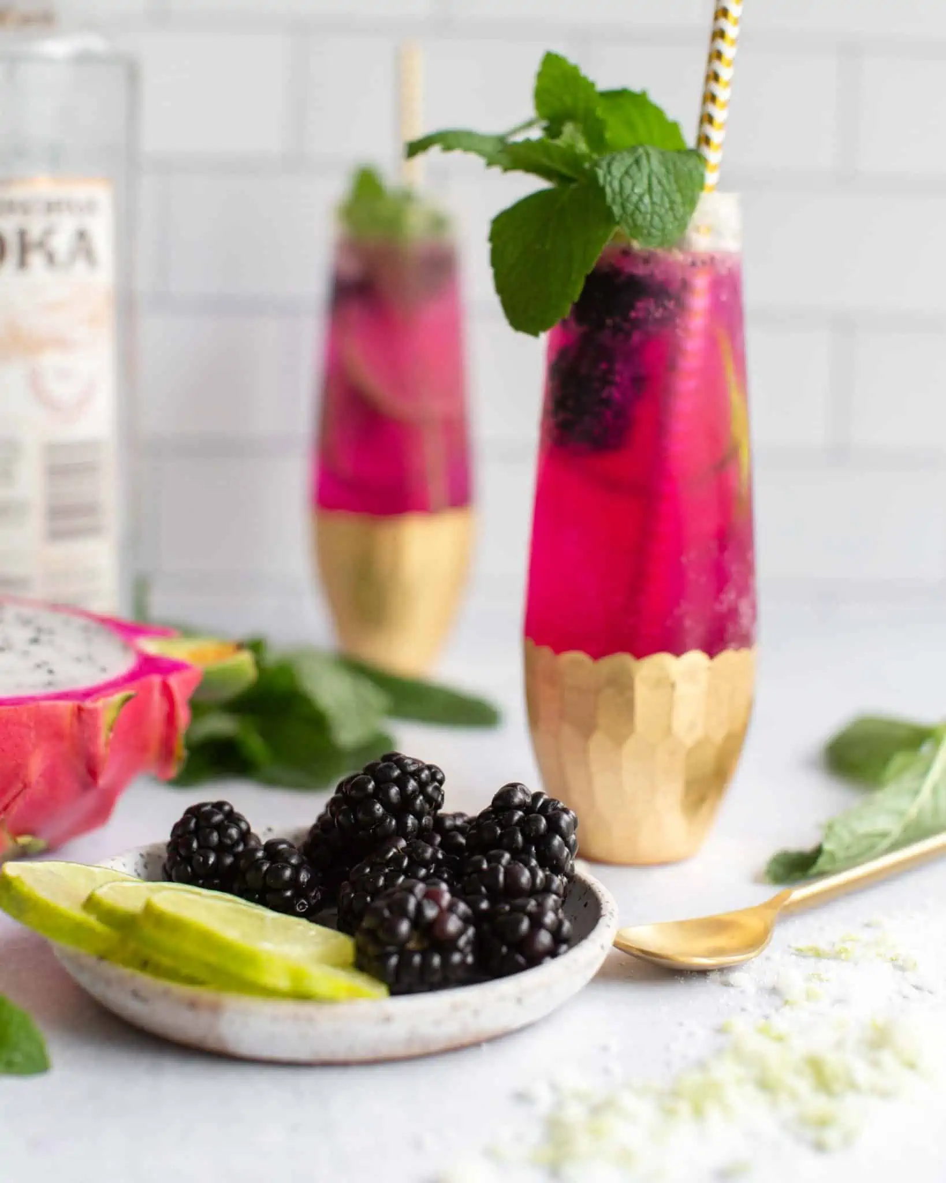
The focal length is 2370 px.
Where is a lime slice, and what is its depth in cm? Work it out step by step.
Position in the image: (251, 945)
Edge pixels: (140, 917), (386, 988)
Span in the image = √((386 - 140)² + (988 - 917)²) = 256 px
Actual span ≈ 4.7 cm
Distance = focal length · actual span / span in the image = 2370 · 4.7 / 256 = 43.5 cm
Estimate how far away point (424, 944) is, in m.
0.443
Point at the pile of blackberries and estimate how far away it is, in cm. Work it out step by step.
Position in the image: (402, 873)
Edge pixels: (168, 845), (565, 891)
Span in the image = √((565 - 168)² + (891 - 845)²) = 400 px
Actual span ≈ 8.0 cm
Distance = focal length · actual span / span in the image = 2370 · 8.0 / 400 = 47.4 cm
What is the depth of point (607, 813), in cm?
55.2
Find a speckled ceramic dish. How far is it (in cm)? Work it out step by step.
Position in the image: (349, 1019)
Edge pixels: (103, 1004), (595, 971)
Span in the image = √((595 - 103)² + (1004 - 971)²) = 493 px
Actual span ≈ 9.1 cm
Distance = focal length · actual span / span in the image = 2370 · 9.1 / 493 = 43.7 cm
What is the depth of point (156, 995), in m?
0.434
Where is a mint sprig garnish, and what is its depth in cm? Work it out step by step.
Position in the image: (588, 188)
Edge pixels: (501, 302), (644, 91)
Span in the image = √((644 - 501)² + (302 - 91)²) = 255 px
Actual span ≈ 5.6 cm
Distance = focal length · actual span / span in the image = 2370 · 5.6 / 255 = 52.0 cm
